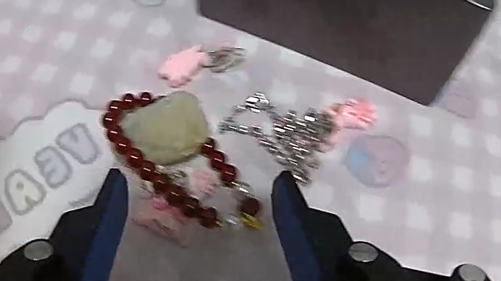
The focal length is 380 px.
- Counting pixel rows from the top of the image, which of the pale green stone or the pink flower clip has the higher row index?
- The pale green stone
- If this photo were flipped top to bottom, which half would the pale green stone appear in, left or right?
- Left
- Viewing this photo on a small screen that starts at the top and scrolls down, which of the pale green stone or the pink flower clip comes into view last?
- The pale green stone
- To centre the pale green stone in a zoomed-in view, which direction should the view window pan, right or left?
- Left
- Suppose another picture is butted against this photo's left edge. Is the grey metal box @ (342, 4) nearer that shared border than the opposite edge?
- No
